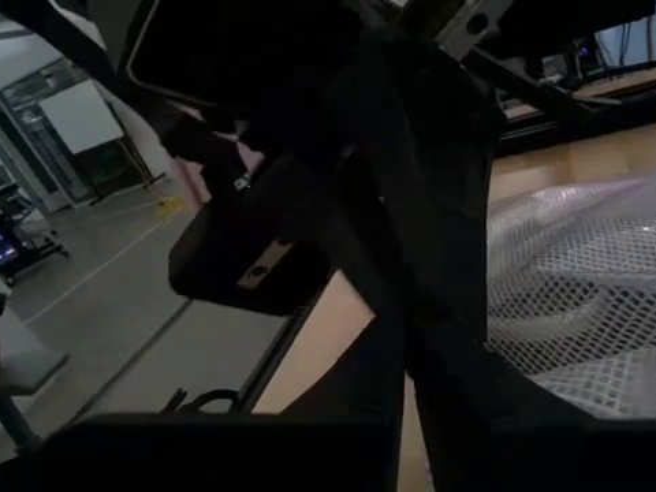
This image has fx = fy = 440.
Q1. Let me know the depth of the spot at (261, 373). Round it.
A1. 0.32 m

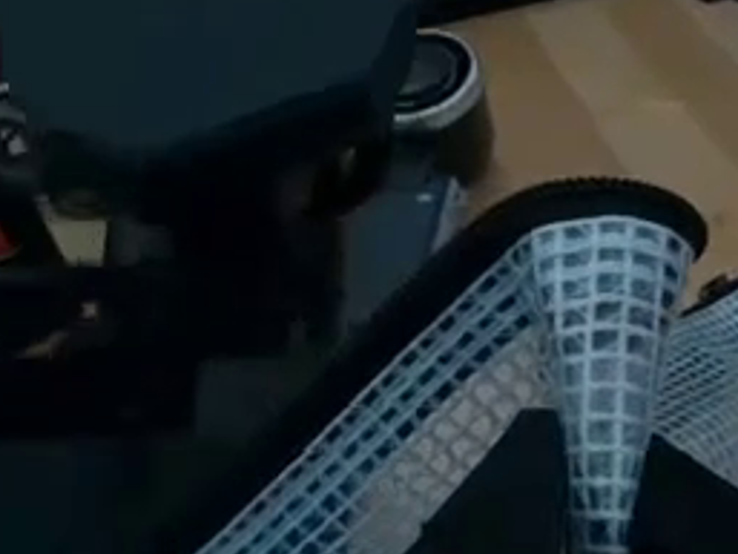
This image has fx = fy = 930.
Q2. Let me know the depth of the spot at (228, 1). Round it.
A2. 0.14 m

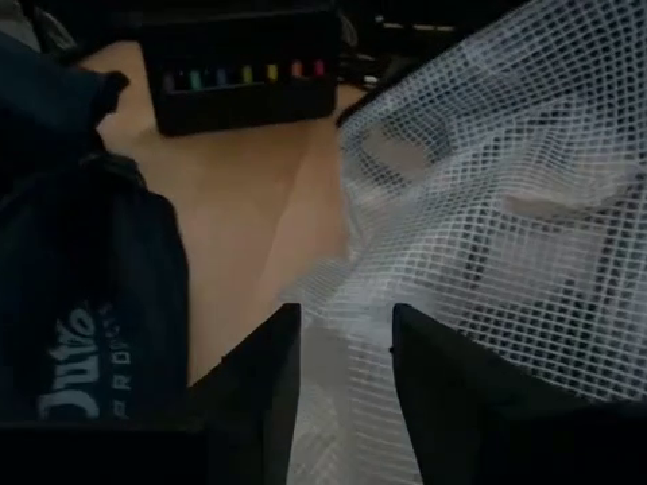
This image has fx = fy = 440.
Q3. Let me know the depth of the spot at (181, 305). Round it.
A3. 0.23 m

